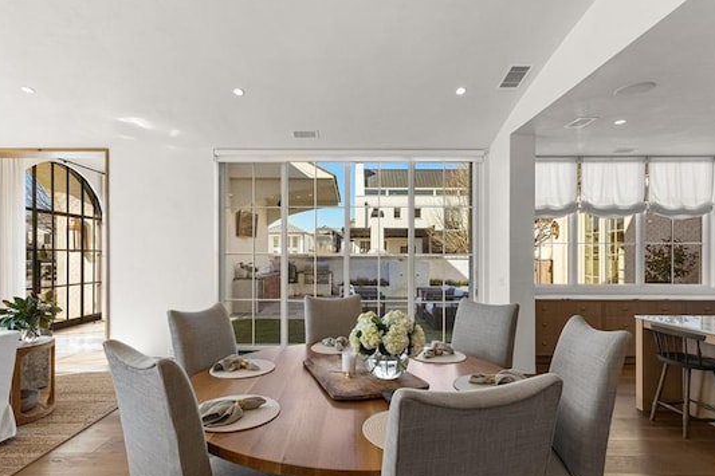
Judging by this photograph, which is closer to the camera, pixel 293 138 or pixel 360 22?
pixel 360 22

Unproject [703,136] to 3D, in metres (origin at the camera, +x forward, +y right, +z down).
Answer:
(4.42, 3.76, -1.10)

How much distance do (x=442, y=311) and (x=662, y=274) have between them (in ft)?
9.77

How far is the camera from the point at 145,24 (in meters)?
3.01

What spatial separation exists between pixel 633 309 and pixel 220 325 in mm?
4615

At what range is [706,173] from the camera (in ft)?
17.2

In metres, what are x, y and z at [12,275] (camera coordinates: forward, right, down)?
(5.42, -4.86, 0.53)

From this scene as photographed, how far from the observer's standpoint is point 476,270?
15.9 feet

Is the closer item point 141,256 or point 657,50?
point 657,50

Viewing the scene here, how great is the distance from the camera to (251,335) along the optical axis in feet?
16.0

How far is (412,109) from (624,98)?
1.78 m

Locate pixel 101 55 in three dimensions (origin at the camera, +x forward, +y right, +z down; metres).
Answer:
(3.32, -2.15, -1.52)

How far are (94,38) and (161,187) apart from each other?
1.84m

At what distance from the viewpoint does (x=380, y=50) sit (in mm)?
3262

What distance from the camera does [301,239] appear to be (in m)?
4.91

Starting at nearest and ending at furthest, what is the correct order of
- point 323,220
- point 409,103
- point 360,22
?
1. point 360,22
2. point 409,103
3. point 323,220

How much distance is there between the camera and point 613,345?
1411 mm

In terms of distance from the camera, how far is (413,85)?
3671mm

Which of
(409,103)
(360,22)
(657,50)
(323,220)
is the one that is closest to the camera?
(657,50)

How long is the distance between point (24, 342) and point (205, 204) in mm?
2238

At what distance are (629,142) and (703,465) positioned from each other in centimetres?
347

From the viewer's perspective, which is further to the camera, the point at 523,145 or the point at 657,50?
the point at 523,145

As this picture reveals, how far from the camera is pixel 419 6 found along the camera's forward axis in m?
2.84
